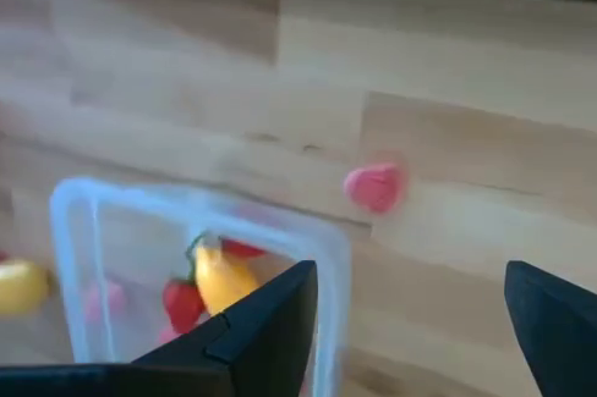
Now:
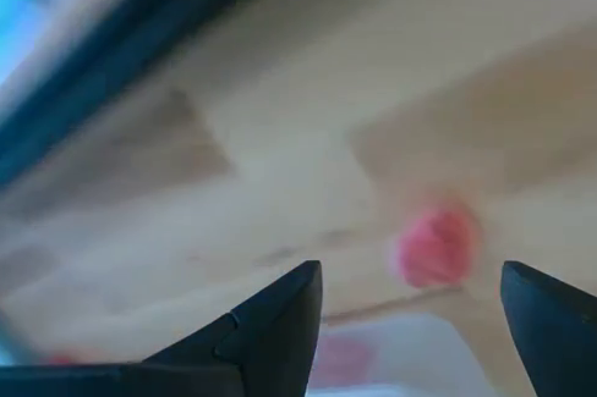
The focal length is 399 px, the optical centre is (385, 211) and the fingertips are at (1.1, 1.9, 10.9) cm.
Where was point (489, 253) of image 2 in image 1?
[404, 210]
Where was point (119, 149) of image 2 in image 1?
out of view
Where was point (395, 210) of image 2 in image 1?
[364, 154]
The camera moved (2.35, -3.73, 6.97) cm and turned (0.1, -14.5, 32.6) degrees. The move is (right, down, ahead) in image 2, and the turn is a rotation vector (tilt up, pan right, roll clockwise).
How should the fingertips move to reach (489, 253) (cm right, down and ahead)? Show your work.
In image 1: (404, 210)
Lens distortion: small
With the camera's turn undone = (404, 210) rotated by (-0.1, 14.5, -32.6) degrees = (499, 171)
Shift in y = 171 - 253 = -82 px
Pixels from centre = 171 - 211 = -40 px
Depth = (focal length * move down - pixels from centre * move ahead) / shift = (399 * (-3.73) - (-40) * 6.97) / (-82) = (-1488.27 - (-278.8)) / (-82) = -1209.47 / (-82) = 14.7 cm
Right of the camera = (x - centre x) * depth / focal length = (489 - 385) * 14.7 / 399 = 3.8 cm
Down from the camera = (y - centre y) * depth / focal length = (253 - 211) * 14.7 / 399 = 1.5 cm
Offset = (right, down, depth) - fingertips = (3.8, 1.5, 14.7) - (1.1, 1.9, 10.9) = (2.7, -0.4, 3.8) cm
Between the fingers? no
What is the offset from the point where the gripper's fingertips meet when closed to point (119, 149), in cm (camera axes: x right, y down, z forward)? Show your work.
In image 1: out of view, so can't triangulate
Estimated depth: about 19.4 cm
Right of the camera: about -13.1 cm
Down from the camera: about -3.1 cm
Offset = (right, down, depth) - fingertips = (-13.1, -3.1, 19.4) - (1.1, 1.9, 10.9) = (-14.2, -5.0, 8.5) cm
Between the fingers? no
